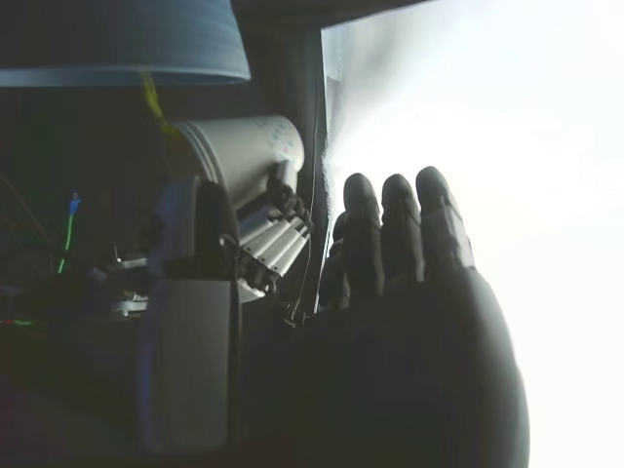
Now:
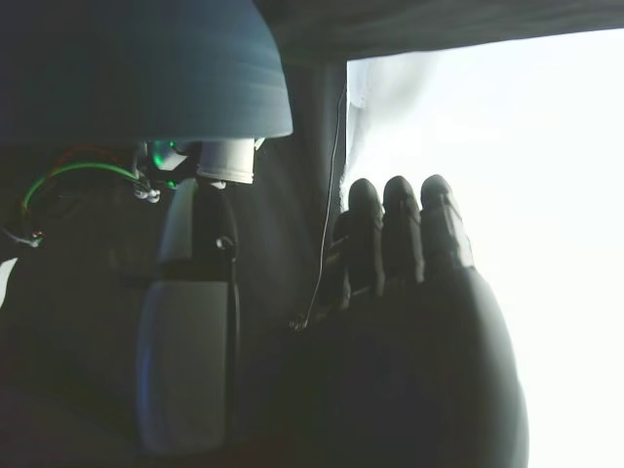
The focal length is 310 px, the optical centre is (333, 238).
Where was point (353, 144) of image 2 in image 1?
[332, 118]
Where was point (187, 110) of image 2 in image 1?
[128, 38]
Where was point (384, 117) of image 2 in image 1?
[361, 87]
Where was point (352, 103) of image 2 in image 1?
[328, 76]
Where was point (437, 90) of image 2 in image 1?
[411, 53]
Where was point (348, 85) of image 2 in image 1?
[324, 57]
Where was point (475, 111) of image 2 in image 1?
[450, 71]
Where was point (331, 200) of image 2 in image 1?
[315, 179]
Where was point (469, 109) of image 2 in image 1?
[444, 70]
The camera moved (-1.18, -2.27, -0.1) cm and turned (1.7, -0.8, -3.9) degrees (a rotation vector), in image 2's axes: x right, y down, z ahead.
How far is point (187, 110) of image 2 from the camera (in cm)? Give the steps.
In image 1: (128, 38)
Lens distortion: too large to triangulate
Depth ≈ 9.4 cm
